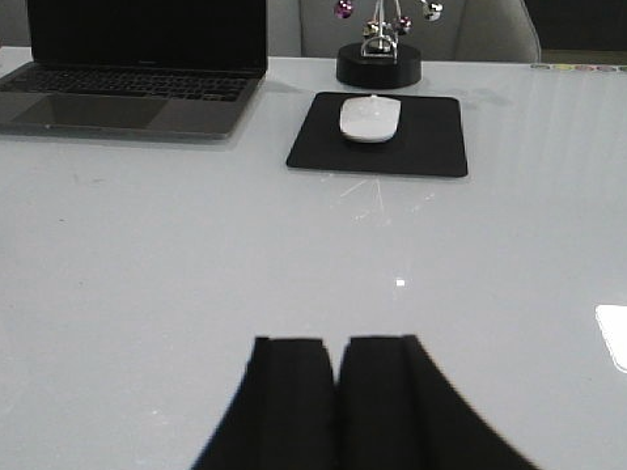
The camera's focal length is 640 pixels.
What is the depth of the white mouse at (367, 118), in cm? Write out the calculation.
Real size ≈ 5.7 cm
Edge pixels: (339, 118), (398, 118)
Size in pixels = 398 - 339 = 59 px
Depth = focal length · real size / size in pixels = 640 · 5.7 / 59 = 61.8 cm
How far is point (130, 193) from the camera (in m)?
0.537
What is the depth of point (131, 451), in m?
0.310
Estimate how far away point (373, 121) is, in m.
0.624
